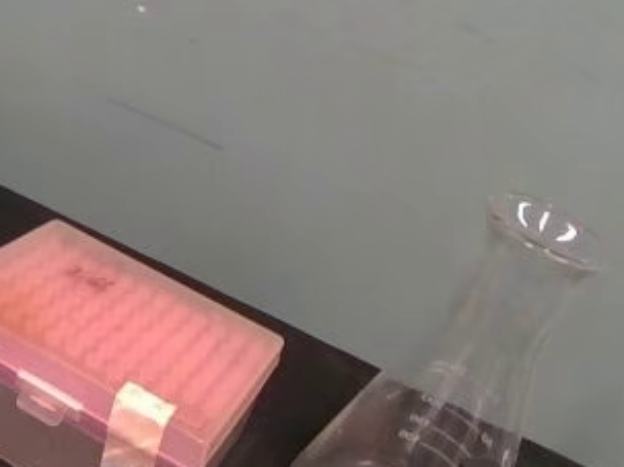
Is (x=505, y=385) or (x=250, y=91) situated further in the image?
(x=250, y=91)

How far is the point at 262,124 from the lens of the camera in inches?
27.07

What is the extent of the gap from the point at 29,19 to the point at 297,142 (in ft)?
0.879

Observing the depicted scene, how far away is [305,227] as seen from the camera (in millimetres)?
712

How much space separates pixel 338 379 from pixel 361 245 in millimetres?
299

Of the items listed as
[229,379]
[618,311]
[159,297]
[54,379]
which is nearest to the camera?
[54,379]

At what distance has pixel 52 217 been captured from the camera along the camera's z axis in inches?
17.72

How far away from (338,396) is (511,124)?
1.048 ft

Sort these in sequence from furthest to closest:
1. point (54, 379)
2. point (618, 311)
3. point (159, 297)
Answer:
point (618, 311) > point (159, 297) > point (54, 379)

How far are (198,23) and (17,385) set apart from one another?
0.459 meters

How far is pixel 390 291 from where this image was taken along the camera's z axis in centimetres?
71.5

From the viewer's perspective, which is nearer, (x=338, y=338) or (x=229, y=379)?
(x=229, y=379)

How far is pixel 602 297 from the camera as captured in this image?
67.2 centimetres

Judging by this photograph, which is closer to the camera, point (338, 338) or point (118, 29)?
point (118, 29)

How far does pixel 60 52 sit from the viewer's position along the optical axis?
0.709 meters

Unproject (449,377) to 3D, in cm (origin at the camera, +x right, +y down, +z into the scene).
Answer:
(4.6, 4.8, 27.7)

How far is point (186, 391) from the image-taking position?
0.934ft

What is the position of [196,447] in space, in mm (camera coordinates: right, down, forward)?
(-38, 70, 264)

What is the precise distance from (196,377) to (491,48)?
0.420 meters

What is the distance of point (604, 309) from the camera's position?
2.214 ft

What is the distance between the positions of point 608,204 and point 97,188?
0.443 meters

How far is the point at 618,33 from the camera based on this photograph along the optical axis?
23.54 inches

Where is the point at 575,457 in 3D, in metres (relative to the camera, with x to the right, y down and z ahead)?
(0.228, 0.195, 0.730)
